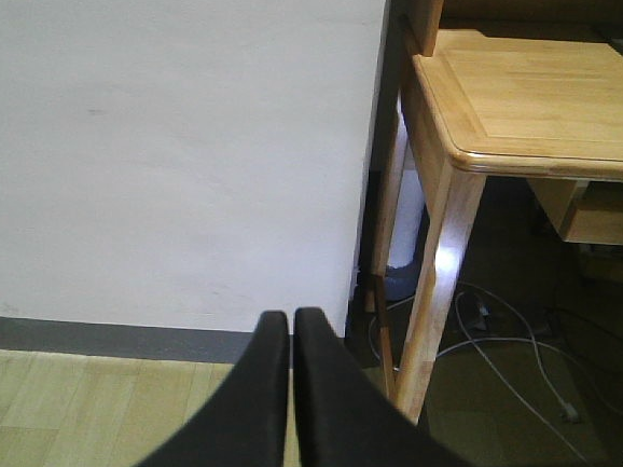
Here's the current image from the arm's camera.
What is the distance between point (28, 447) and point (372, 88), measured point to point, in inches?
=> 36.4
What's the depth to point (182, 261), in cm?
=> 105.6
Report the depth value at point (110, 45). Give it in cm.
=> 78.8
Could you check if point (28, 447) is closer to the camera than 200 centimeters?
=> Yes.
